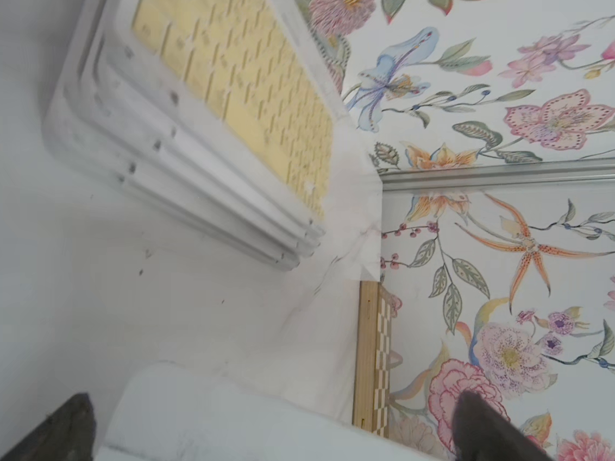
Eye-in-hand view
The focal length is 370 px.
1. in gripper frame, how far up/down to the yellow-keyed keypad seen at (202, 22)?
8.3 centimeters up
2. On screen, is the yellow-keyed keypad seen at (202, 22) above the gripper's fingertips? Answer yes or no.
yes
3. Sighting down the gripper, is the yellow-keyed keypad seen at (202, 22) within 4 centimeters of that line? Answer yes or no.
no
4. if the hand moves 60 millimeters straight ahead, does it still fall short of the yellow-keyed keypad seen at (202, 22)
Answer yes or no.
yes
